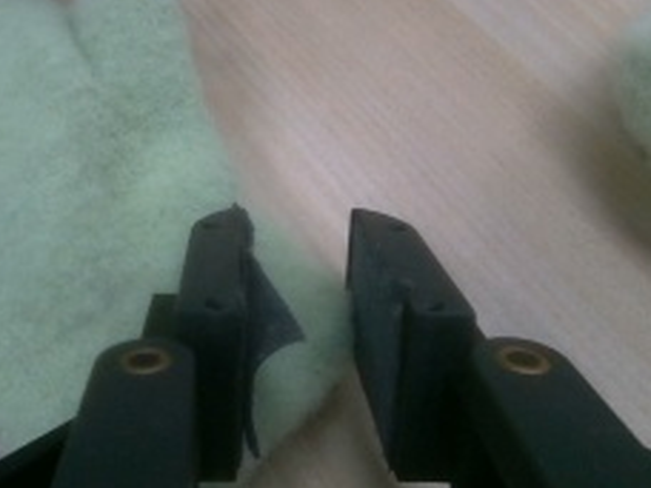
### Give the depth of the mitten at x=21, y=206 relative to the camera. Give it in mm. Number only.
93

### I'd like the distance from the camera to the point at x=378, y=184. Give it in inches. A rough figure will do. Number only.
5

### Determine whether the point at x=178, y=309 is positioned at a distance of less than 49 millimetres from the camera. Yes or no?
No

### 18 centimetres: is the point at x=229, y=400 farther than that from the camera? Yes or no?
No

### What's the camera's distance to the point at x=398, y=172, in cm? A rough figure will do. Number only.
13

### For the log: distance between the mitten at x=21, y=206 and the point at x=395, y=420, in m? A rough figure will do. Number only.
0.06

